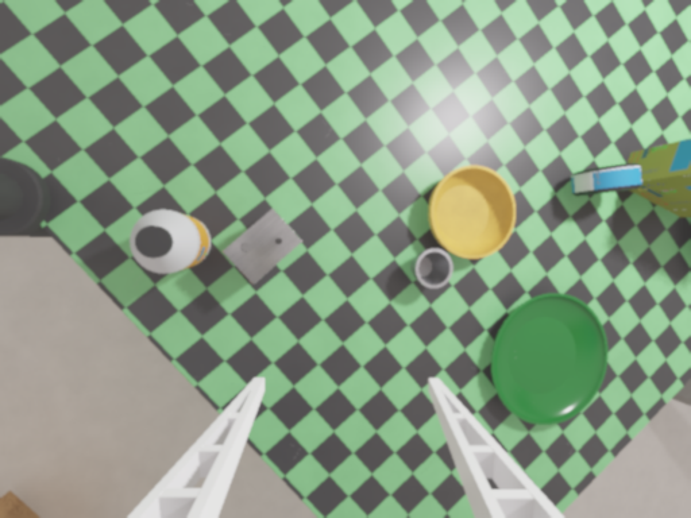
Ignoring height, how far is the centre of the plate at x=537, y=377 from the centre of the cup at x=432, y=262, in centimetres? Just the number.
24.7

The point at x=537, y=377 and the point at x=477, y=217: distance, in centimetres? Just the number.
27.0

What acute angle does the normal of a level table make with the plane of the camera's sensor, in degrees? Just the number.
78

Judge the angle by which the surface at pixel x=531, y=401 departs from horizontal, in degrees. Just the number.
20

